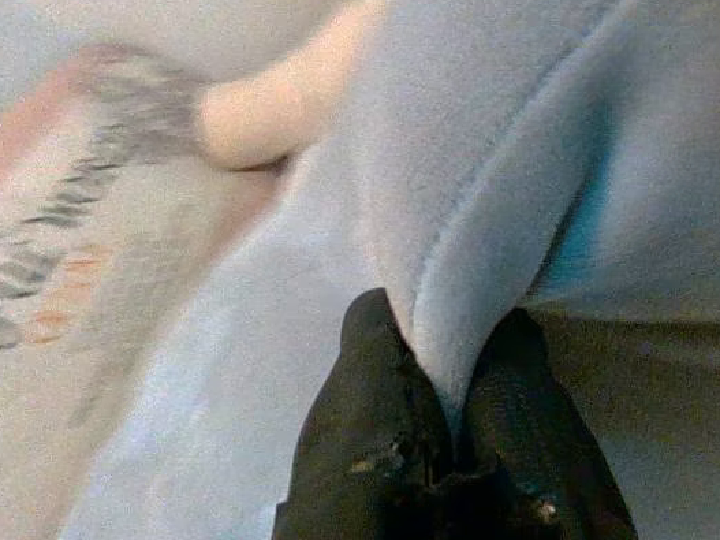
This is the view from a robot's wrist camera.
**Tell me the distance between the camera and the spot at pixel <510, 235>. Reply in plain English.**
Its depth is about 6.2 cm.

**I'd like the distance from the camera to the spot at pixel <530, 186>. Reply in plain English.**
Approximately 6.0 cm.

**Where along the depth axis is the spot at pixel <672, 308>, counting from the camera? Reply in plain English.**
It's roughly 7.2 cm from the lens.

